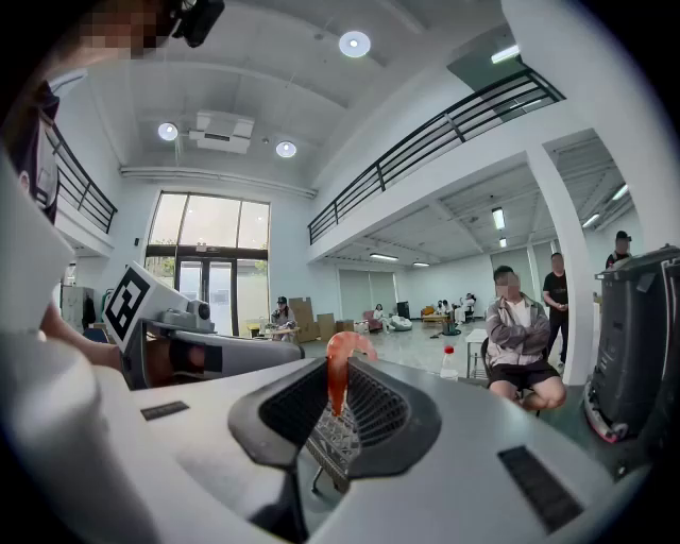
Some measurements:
[request] please estimate depth for point (424, 262)
Answer in a sentence.
[reply] From where the picture was taken, point (424, 262) is about 5.70 m away.
[request] Not the pixel distance, the real one: how far is point (424, 262) from point (397, 214)? Answer in a sentence.
[reply] A string stretched from point (424, 262) to point (397, 214) would measure 4.16 m.
[request] Relative to the camera, is point (309, 234) nearer than point (380, 168)? Yes or no?
[reply] no
[request] how far away is point (347, 152) from the camera in this shot
Answer in a sentence.
[reply] The camera's distance to point (347, 152) comes out to 3.26 m.
